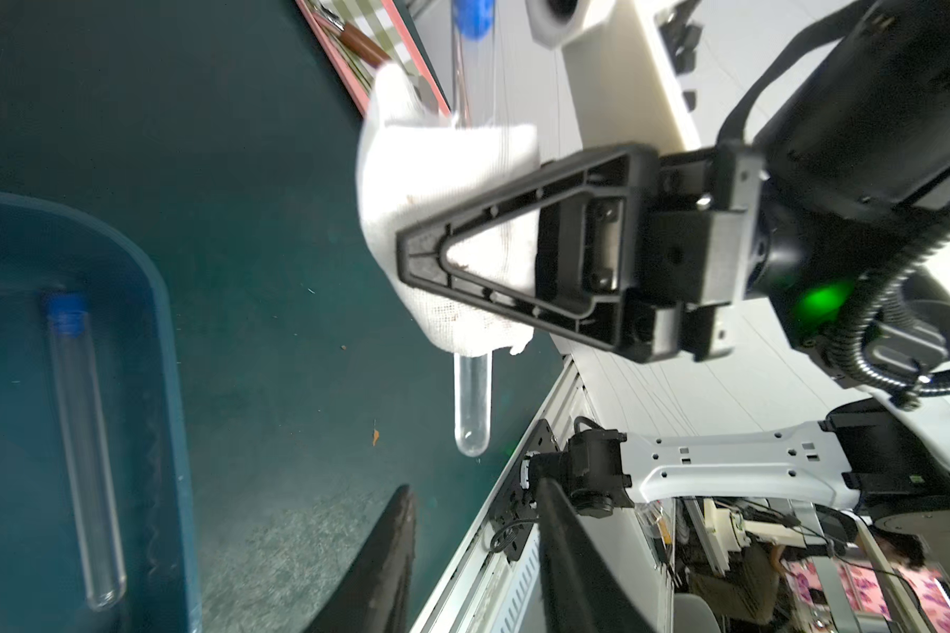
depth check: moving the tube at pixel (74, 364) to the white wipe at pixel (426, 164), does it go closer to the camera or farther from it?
closer
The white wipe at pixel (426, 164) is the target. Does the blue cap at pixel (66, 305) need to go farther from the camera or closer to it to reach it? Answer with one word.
closer
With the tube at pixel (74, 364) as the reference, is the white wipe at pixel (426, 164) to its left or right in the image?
right
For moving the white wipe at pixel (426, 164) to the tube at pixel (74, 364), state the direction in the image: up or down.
down
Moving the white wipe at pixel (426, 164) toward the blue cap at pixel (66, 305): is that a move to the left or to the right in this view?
left
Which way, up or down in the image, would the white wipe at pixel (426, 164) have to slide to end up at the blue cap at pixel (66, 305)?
down
